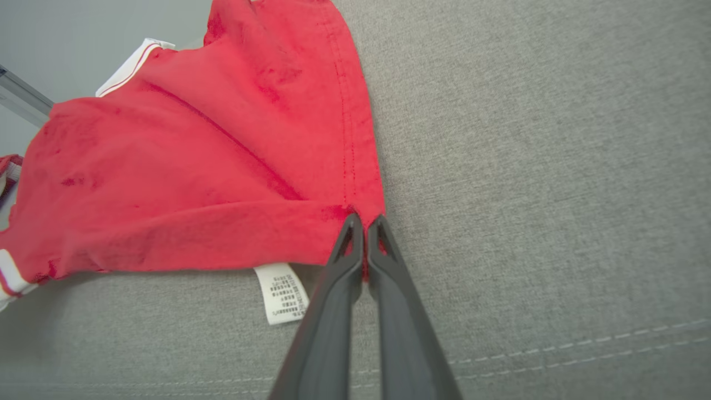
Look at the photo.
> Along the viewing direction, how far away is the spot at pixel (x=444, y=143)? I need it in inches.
Approximately 5.6 in
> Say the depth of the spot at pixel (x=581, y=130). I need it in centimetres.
Approximately 12.0 cm
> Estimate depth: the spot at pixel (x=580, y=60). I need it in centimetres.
Approximately 13.4 cm
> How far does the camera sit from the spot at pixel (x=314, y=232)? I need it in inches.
Approximately 5.3 in
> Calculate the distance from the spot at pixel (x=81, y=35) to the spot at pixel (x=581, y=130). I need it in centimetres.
Approximately 114.5 cm
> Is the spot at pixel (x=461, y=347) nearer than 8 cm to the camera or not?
No
